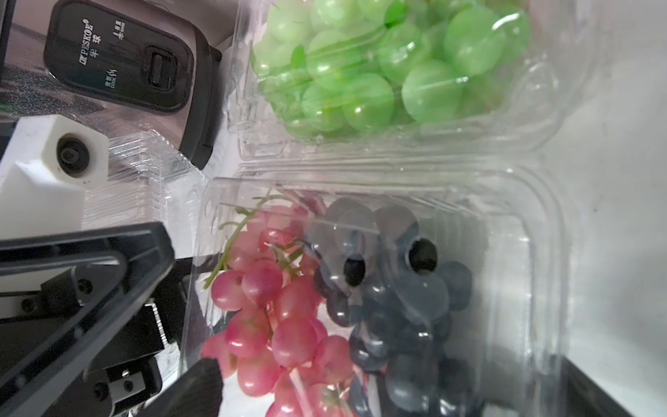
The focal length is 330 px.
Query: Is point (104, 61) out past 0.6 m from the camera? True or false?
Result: false
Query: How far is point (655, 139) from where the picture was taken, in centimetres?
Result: around 9.1 cm
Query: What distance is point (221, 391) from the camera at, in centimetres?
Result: around 10.6 cm
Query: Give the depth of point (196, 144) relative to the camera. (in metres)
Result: around 0.384 m
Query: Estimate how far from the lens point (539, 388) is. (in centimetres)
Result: around 11.4 cm
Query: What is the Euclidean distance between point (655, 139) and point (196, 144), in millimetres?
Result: around 388 mm
